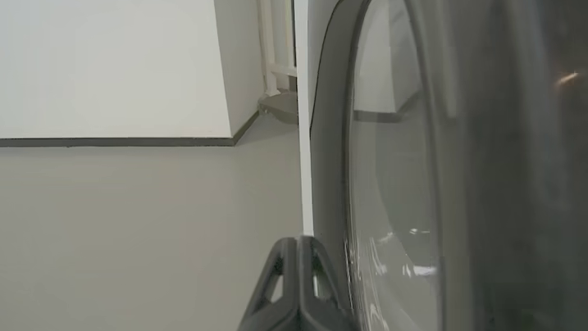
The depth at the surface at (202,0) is 1454 mm.
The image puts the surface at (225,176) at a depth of 1353 mm.
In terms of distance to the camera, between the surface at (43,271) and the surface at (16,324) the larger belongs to the surface at (43,271).
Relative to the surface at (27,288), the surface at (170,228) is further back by 209 mm.
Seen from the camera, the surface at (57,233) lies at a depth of 1067 mm.
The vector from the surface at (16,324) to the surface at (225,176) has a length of 724 mm.
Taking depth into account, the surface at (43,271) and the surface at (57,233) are 165 mm apart.
